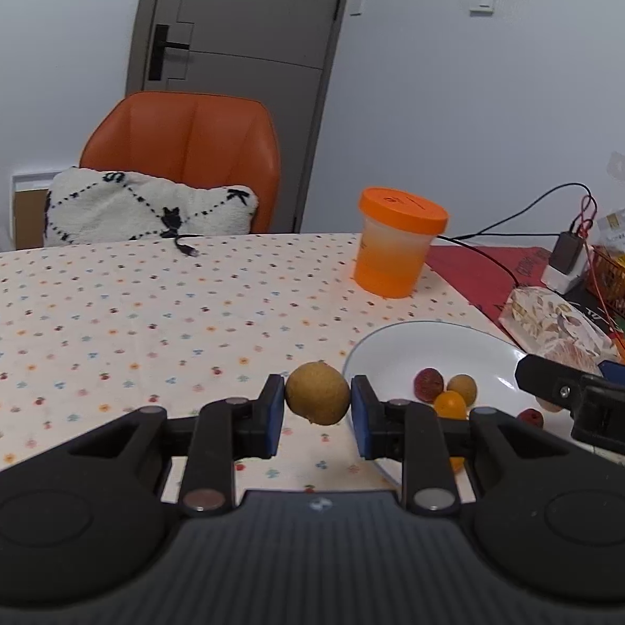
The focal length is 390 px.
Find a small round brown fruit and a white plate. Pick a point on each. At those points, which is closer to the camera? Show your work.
Small round brown fruit: at (316, 387), depth ≈ 13.7 cm
White plate: at (392, 354), depth ≈ 30.6 cm
Comparison: 13.7 < 30.6
Closer to the camera: small round brown fruit
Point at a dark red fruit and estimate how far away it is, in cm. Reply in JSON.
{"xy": [427, 380], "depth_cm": 28.4}
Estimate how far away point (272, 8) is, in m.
1.30
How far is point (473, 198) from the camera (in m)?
1.01
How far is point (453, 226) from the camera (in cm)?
108.7
